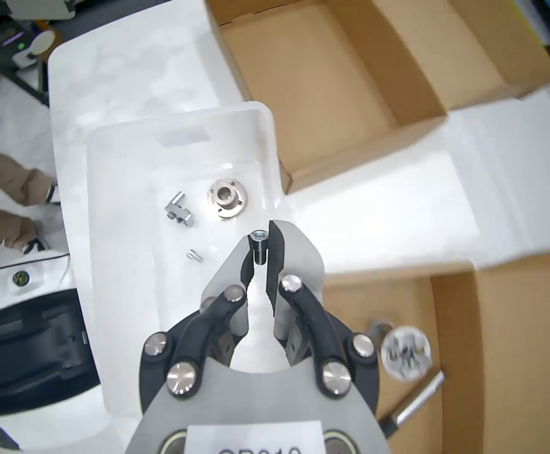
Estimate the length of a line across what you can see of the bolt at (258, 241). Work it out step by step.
Real size ≈ 2.0 cm
Opposite edges: (256, 230), (264, 263)
Size in the image = √((264 - 256)² + (263 - 230)²) = 34 px
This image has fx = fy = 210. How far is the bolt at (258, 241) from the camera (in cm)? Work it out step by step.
Distance from the camera = focal length · real size / size in the image = 210 · 2.0 / 34 = 12.4 cm
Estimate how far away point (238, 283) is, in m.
0.09
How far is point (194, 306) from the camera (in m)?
0.28
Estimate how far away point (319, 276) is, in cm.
9.2
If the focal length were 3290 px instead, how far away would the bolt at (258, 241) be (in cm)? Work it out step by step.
Distance from the camera = focal length · real size / size in the image = 3290 · 2.0 / 34 = 193.5 cm
